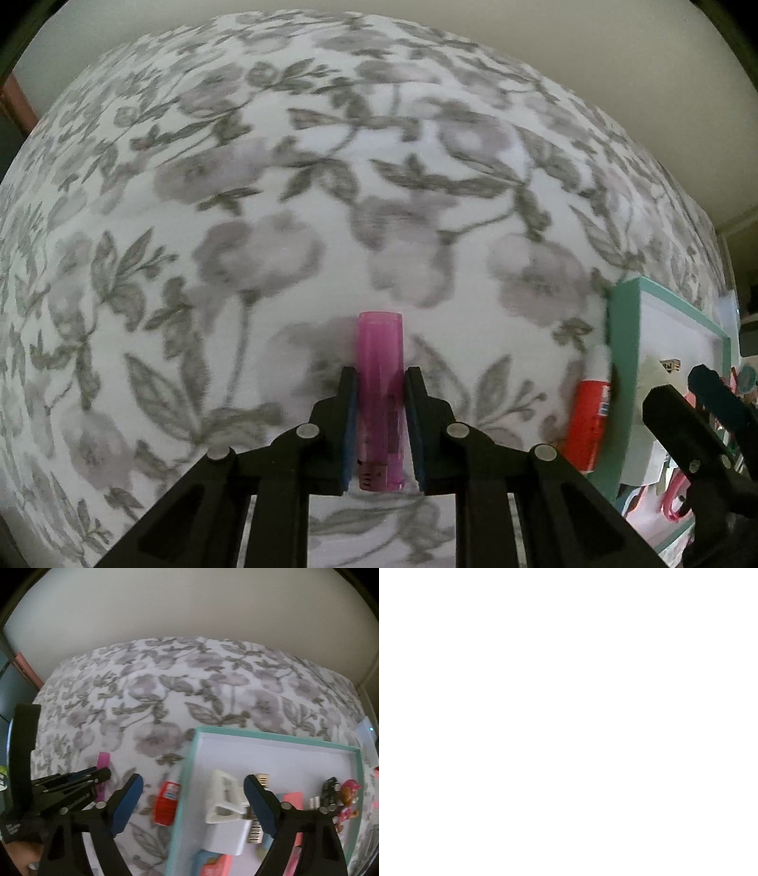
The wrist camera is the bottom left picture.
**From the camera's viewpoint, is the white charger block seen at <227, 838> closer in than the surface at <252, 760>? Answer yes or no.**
yes

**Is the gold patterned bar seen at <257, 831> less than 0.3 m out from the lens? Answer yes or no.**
yes

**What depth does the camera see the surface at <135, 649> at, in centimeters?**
32.9 cm

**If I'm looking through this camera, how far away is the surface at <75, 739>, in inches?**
8.9 in

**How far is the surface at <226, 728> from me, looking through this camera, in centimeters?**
16.6 cm

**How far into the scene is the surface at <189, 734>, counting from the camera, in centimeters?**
20.2 cm

